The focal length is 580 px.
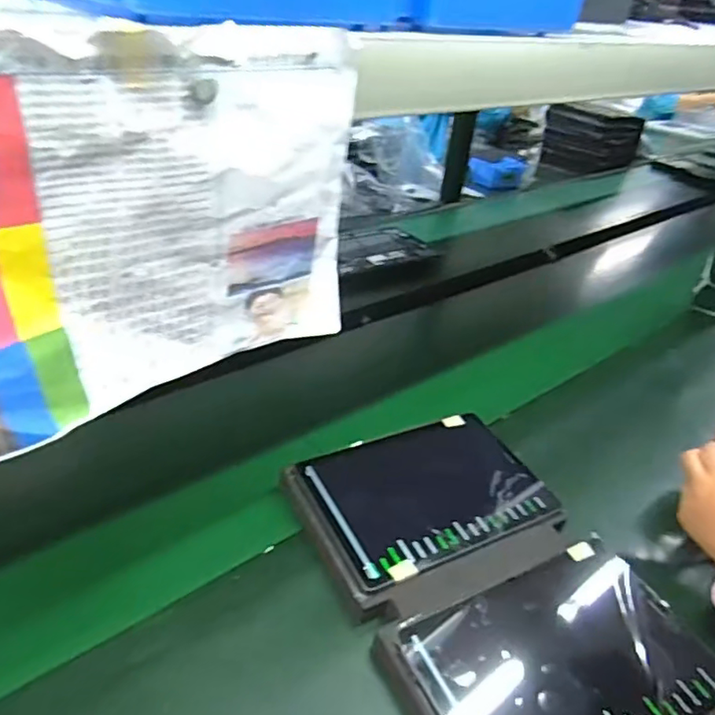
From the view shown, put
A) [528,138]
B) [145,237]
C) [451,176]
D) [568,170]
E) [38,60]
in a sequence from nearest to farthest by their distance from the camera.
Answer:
[38,60] → [145,237] → [451,176] → [568,170] → [528,138]

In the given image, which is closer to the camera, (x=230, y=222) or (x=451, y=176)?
(x=230, y=222)

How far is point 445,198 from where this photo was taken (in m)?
1.665

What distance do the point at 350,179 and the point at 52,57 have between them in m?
1.123

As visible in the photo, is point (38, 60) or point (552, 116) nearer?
point (38, 60)

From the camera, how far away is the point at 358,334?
1.889 m

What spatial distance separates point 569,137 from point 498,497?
1.902 meters

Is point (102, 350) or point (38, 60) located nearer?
point (38, 60)

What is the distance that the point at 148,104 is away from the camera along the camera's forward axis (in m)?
0.293

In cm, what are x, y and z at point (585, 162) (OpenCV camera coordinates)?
(82.8, -70.9, 214.3)

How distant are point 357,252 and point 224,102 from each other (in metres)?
0.977

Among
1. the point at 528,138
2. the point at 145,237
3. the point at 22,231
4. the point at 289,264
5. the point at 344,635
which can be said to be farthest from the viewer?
the point at 528,138

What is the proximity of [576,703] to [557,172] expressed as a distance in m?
2.081

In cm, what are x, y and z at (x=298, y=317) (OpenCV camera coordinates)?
(-4.6, -3.1, 44.9)

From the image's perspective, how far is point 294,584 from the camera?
55.6cm

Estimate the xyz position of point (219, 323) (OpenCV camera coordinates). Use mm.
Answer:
(-97, -24, 405)

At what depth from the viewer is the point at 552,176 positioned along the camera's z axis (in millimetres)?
2235

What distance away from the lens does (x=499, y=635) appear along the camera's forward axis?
1.658ft

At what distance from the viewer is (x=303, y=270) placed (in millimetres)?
431

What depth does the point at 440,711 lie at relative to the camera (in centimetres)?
44.8

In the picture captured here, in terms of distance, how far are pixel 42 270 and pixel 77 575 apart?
0.349 m

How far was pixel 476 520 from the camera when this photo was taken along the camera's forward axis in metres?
0.615

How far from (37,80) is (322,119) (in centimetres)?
16.5
